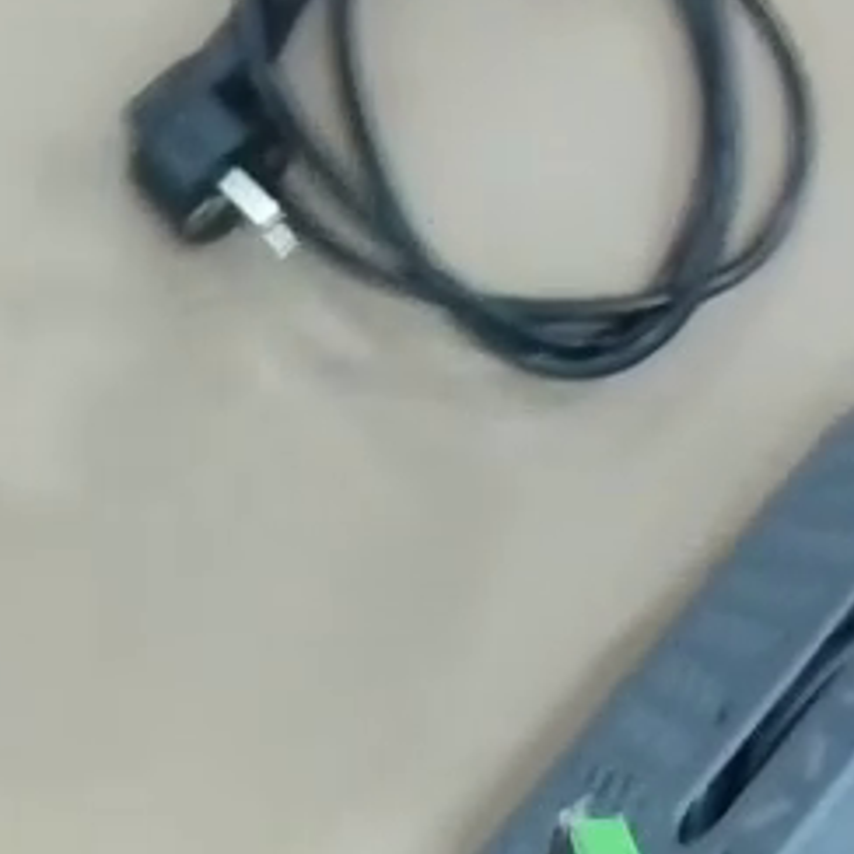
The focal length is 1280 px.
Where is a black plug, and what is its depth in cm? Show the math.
Pixel: (201, 159)
Opposite edges: (146, 196), (270, 140)
Size in the image = sqrt((270 - 146)^2 + (196 - 140)^2) = 136 px
Physical size ≈ 3.4 cm
Distance = focal length * physical size / size in the image = 1280 * 3.4 / 136 = 32.0 cm
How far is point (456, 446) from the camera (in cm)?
34.4
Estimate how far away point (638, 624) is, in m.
0.357
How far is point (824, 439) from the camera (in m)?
0.357
